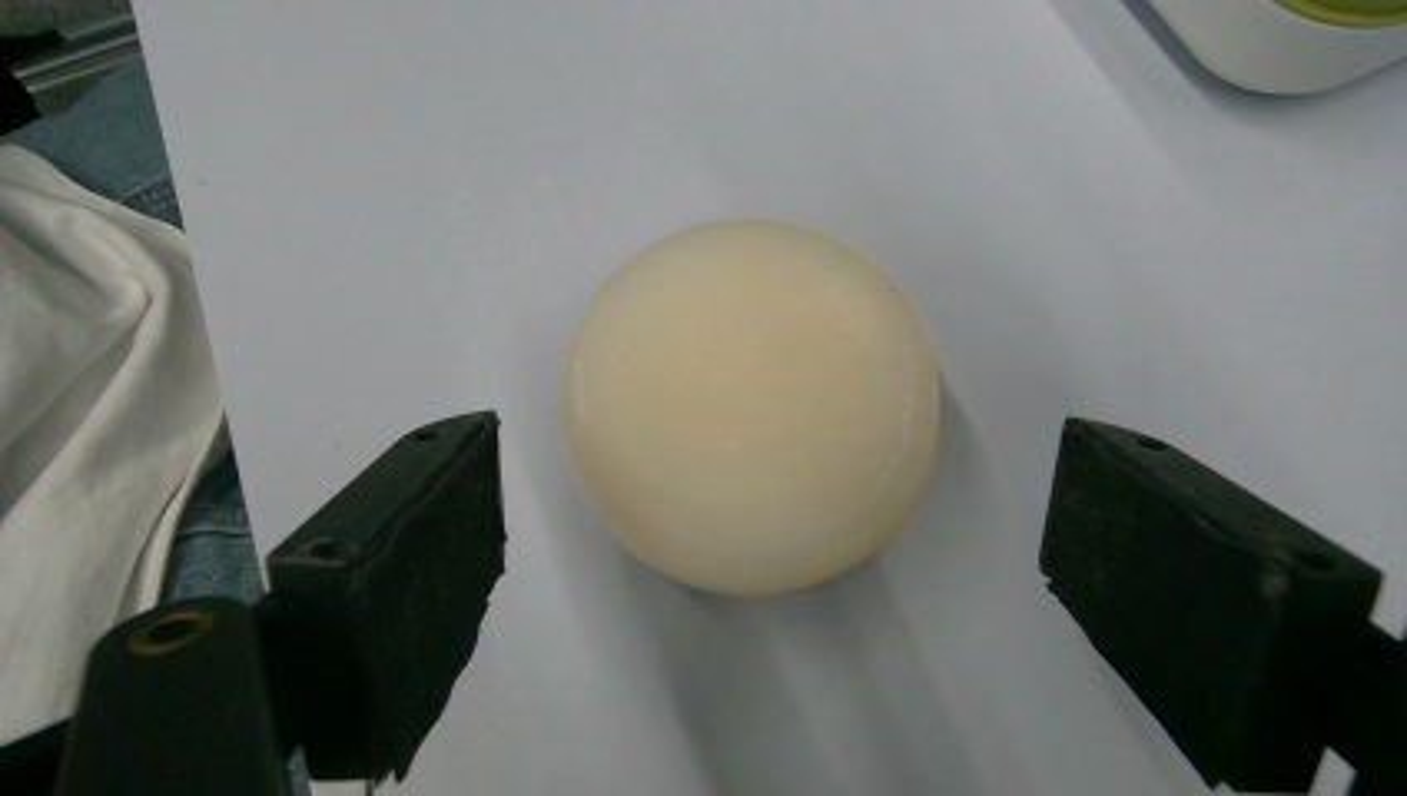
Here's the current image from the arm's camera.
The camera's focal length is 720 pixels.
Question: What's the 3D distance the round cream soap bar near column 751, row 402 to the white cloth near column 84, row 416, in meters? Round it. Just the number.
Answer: 0.25

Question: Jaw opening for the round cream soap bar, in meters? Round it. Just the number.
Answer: 0.06

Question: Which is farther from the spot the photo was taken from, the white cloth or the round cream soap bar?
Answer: white cloth

